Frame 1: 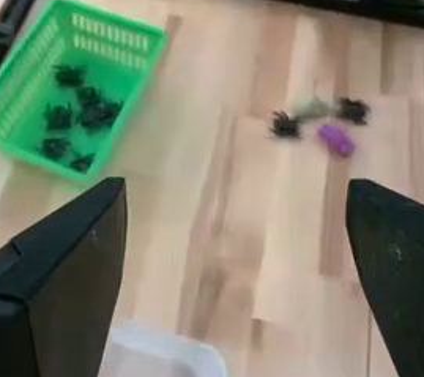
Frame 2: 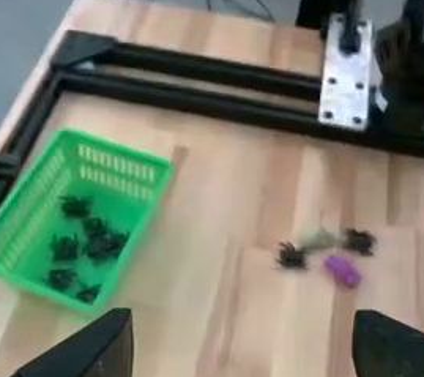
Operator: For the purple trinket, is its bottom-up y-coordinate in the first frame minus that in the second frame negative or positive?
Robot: Positive
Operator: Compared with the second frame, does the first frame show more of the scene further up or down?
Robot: Down
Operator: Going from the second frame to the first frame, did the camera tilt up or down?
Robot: Down
